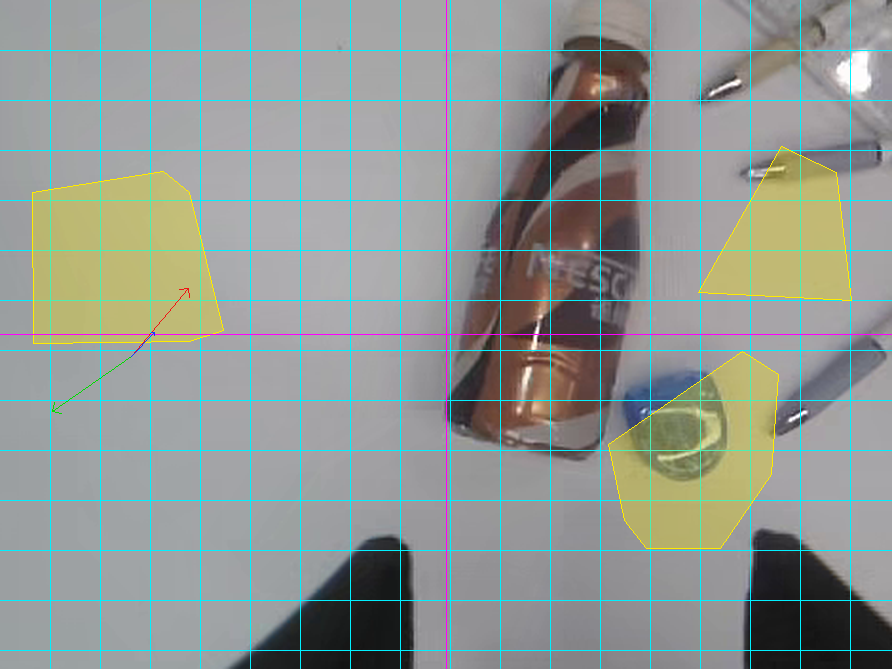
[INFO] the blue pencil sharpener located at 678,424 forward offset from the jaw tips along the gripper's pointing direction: 8.8 inches
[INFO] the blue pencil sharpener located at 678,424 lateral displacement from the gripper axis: Right by 1.6 inches
